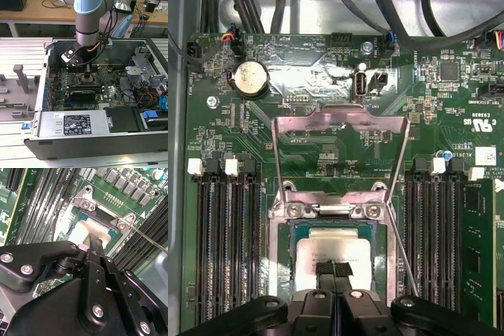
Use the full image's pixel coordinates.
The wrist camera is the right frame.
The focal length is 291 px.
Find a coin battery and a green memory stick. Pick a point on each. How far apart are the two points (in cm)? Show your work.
Coin battery: pixel (249, 80), depth ≈ 17.4 cm
Green memory stick: pixel (478, 240), depth ≈ 15.5 cm
Offset in the image plane ≈ 15.7 cm
Depth offset = 17.4 - 15.5 = 1.9 cm
Total distance = sqrt(offset in the image plane^2 + depth offset^2) = sqrt(15.7^2 + 1.9^2) = 15.8 cm
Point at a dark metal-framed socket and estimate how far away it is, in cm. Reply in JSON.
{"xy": [279, 240], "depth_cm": 17.4}
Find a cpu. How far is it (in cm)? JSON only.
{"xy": [335, 246], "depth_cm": 16.8}
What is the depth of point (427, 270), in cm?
17.4
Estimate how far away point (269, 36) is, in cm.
18.1
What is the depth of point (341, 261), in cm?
16.6
